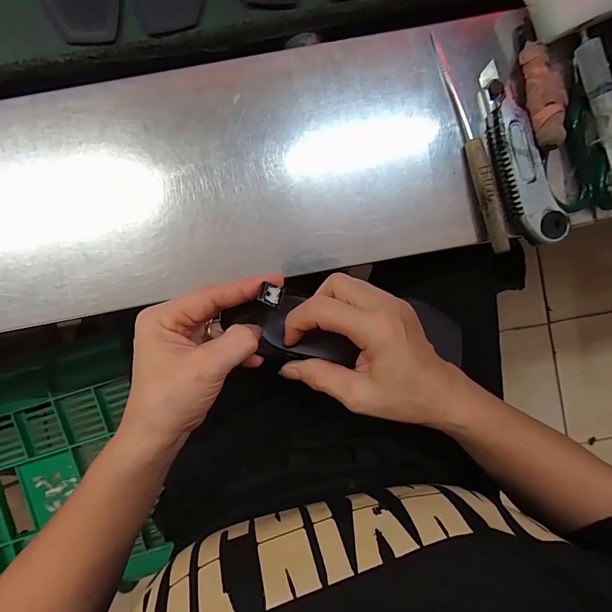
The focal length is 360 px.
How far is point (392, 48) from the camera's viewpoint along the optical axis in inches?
12.69

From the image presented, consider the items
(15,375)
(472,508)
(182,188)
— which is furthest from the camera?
(15,375)

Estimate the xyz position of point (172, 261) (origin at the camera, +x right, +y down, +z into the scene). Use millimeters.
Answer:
(-119, -40, 324)

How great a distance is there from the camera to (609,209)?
330 millimetres

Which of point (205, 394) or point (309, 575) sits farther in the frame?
point (205, 394)

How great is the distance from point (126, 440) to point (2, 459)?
50.2 cm

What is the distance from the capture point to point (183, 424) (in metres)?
0.233

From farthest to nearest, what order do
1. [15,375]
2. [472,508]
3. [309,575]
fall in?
[15,375] → [472,508] → [309,575]

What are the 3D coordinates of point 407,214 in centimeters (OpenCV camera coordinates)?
(9.1, -8.1, 32.3)

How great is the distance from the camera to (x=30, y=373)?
0.558 m

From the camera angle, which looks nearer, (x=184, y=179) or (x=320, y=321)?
(x=320, y=321)

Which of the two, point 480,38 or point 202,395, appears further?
point 480,38

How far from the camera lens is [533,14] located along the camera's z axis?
0.317 metres

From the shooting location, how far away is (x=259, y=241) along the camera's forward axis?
330 millimetres

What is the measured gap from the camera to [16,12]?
1.096ft

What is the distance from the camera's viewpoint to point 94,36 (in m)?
0.333

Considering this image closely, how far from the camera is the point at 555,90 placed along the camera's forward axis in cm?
29.8

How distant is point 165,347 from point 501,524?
0.732ft

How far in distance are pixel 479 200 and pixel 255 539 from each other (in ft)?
1.024

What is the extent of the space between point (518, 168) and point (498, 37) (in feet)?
0.416

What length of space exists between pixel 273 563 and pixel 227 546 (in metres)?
0.030

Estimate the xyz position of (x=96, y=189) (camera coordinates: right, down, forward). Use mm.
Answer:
(-183, -101, 318)

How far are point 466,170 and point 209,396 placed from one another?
0.288 meters
